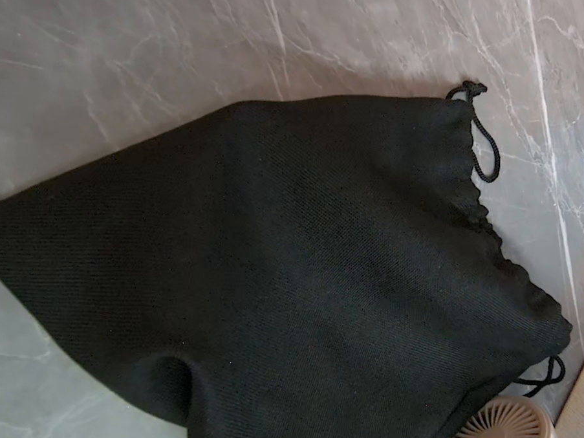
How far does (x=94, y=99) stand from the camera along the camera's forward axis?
21.0 cm

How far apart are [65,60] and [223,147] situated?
75 mm

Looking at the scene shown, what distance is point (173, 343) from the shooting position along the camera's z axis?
0.154m

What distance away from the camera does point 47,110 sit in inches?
8.05

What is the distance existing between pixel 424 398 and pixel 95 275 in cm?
15.9

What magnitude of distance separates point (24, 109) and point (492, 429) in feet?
0.840

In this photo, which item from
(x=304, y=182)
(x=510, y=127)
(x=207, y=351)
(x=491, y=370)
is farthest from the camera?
(x=510, y=127)

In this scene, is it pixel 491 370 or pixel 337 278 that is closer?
pixel 337 278

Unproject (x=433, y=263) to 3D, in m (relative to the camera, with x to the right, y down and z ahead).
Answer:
(0.069, 0.020, 0.202)

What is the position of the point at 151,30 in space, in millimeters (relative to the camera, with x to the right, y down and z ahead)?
(-58, -77, 220)

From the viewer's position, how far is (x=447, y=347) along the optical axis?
0.220 meters

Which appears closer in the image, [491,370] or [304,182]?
[304,182]

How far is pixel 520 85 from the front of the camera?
0.958 ft

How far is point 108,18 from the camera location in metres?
0.215

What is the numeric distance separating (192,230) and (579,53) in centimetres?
32.9

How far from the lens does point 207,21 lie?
0.747 feet

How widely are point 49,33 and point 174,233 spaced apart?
0.321 ft

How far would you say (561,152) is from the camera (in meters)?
0.300

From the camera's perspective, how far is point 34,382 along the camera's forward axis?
19.3cm

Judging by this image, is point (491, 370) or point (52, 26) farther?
point (491, 370)

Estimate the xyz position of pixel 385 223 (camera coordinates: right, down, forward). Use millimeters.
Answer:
(44, 2, 198)

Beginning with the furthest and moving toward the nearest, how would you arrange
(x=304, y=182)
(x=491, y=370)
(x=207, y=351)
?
(x=491, y=370)
(x=304, y=182)
(x=207, y=351)

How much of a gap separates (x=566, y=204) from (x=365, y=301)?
0.203m
